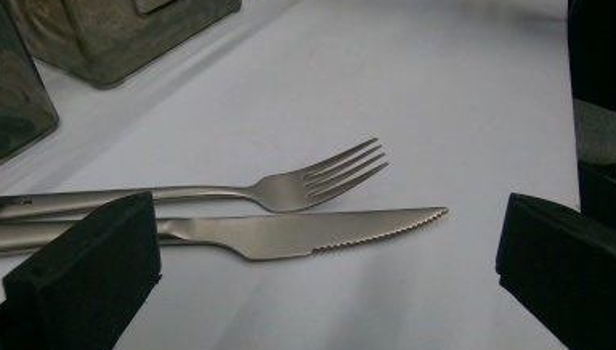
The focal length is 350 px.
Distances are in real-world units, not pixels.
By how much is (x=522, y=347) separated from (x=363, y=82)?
0.579 ft

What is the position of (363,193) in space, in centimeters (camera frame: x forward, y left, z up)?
(17.8, -2.8, -0.9)

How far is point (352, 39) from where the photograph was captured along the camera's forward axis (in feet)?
0.93

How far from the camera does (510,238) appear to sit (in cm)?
7.7

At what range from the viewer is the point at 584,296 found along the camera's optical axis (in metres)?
0.06

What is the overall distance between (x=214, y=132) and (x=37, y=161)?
8.6 cm

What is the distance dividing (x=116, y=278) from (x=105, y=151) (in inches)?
5.15

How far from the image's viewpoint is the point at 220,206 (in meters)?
0.16

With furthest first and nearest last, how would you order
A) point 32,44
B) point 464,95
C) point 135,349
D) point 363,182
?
point 464,95 > point 32,44 > point 363,182 > point 135,349

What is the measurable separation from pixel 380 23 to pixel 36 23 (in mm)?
251

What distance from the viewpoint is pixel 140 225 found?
72mm

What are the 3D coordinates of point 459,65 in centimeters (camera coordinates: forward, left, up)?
(27.9, -11.9, 8.6)

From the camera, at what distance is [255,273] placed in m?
0.14

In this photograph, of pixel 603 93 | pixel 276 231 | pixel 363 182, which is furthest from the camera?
pixel 603 93

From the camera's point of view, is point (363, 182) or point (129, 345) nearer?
point (129, 345)

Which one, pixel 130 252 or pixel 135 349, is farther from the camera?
pixel 135 349

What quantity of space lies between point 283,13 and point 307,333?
0.26m

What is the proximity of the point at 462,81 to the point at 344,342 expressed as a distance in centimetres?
21.4

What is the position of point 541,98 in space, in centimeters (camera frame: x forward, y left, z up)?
(26.1, -17.1, 5.6)

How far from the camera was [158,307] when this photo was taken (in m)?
0.13

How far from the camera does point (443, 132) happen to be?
219 millimetres

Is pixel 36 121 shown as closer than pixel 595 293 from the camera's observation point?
No

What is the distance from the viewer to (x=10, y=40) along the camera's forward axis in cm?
14.4
